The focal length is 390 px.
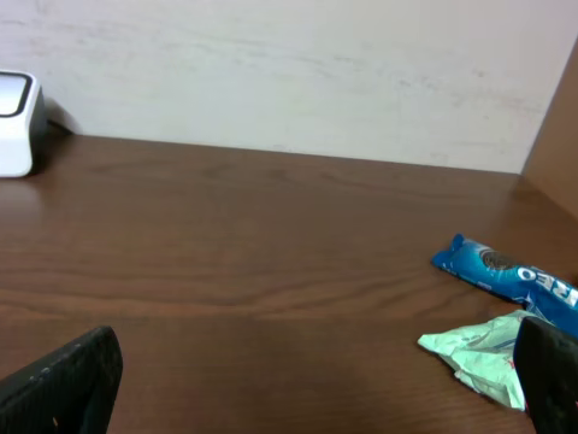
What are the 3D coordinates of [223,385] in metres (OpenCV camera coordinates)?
(-0.044, 0.114, 0.267)

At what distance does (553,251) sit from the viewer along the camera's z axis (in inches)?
18.96

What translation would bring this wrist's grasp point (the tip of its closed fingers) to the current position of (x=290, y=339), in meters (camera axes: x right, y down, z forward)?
(-0.003, 0.061, 0.213)

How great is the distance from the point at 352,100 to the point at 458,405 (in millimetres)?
450

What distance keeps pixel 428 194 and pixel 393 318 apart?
0.286 meters

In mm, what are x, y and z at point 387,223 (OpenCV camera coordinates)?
(123, 8, 481)

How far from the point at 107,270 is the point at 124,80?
12.09 inches

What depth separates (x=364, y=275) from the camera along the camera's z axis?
1.269 feet

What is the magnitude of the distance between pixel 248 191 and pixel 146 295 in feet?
0.692

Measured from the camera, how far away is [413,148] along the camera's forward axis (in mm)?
651

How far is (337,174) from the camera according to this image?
0.586m

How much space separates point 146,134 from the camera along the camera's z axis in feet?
1.914

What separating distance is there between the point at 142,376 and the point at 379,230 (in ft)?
0.986

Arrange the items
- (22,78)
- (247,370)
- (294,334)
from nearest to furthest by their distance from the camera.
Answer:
(247,370)
(294,334)
(22,78)

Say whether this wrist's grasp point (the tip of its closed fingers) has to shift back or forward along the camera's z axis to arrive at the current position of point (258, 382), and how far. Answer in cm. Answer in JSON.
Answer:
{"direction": "forward", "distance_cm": 17.6}

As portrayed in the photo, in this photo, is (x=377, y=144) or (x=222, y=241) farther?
(x=377, y=144)

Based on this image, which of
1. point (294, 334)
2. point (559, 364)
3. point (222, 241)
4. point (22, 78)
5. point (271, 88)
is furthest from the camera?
point (271, 88)

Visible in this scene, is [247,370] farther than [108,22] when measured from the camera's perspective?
No

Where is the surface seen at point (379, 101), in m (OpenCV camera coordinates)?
(0.142, -0.179, 0.601)

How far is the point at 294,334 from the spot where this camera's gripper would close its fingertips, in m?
0.225

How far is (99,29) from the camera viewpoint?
0.503 meters

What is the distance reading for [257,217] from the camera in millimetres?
453

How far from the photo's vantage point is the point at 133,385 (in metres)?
0.259

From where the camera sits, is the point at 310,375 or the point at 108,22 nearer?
the point at 310,375

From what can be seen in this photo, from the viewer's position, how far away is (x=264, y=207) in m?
0.473

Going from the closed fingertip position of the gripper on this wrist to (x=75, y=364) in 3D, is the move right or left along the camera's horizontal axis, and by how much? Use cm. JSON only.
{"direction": "left", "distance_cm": 4.7}
